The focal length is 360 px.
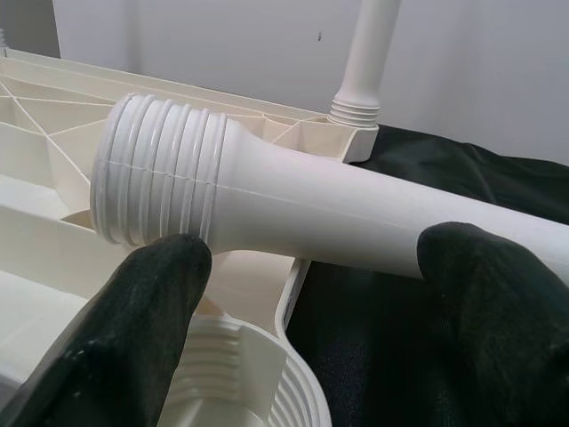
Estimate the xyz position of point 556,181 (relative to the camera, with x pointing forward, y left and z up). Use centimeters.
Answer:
(39.7, -29.9, 3.0)

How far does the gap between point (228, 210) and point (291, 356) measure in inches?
1.80

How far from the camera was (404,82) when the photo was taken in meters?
0.53

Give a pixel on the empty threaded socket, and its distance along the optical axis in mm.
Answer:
(240, 374), 106 mm

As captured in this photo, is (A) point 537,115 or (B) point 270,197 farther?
(A) point 537,115

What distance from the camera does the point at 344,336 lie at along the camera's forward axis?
152 mm

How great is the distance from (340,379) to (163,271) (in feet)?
0.31

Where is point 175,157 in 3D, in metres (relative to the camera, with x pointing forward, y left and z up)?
(0.104, 0.032, 0.015)

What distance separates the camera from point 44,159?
0.22 metres

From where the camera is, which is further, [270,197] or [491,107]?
[491,107]

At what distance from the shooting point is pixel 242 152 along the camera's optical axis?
0.11m

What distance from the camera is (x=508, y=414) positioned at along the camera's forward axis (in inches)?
2.52

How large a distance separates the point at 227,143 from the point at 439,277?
7.1 cm

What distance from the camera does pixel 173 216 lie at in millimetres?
107

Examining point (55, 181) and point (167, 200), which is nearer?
point (167, 200)

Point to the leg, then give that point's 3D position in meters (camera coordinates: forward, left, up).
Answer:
[293, 200], at (0.115, -0.002, 0.003)

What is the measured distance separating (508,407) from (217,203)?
3.29 inches

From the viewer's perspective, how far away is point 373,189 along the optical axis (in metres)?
0.12

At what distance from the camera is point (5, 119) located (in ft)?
0.87
